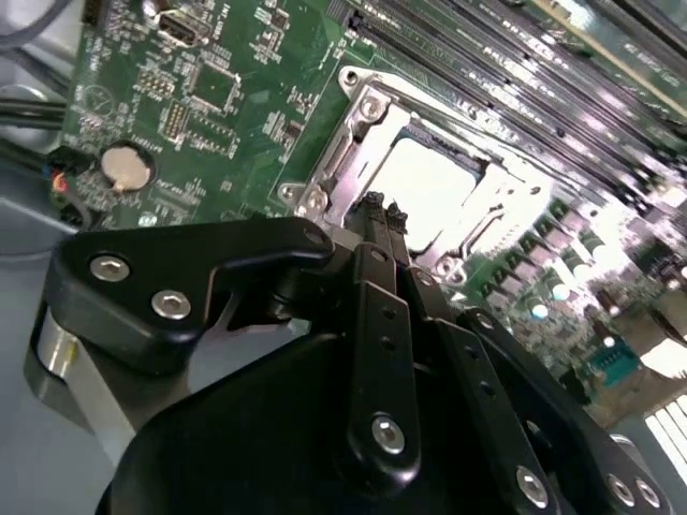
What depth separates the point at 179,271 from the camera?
0.08m

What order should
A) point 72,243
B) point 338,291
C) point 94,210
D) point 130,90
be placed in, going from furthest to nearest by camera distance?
point 94,210 > point 130,90 > point 338,291 > point 72,243

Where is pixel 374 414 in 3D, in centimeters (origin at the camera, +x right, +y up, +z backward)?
(0.5, -2.4, -6.5)

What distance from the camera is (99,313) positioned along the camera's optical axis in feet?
0.22

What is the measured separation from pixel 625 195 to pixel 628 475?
0.14 meters

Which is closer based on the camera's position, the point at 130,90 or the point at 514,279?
the point at 130,90

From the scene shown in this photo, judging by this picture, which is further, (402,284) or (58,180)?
(58,180)

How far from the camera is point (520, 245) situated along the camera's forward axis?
0.20 meters

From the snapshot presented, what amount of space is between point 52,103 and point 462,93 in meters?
0.17

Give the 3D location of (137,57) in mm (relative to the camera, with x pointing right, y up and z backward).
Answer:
(-78, 76, -162)

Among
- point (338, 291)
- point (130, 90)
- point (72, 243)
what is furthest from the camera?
point (130, 90)

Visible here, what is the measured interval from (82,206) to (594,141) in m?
0.22

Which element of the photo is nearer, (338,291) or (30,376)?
(30,376)

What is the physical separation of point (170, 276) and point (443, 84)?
0.13 metres

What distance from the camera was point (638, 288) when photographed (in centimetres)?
21.5

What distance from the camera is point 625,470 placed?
8.2 cm

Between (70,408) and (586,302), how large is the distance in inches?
9.00

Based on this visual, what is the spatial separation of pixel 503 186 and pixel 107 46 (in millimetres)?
167

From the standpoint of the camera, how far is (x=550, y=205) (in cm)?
19.2

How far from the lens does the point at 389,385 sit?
0.235ft

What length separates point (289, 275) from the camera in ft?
0.35

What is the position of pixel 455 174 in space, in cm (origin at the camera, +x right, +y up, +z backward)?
(4.7, 3.4, -17.7)

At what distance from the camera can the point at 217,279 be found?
87mm
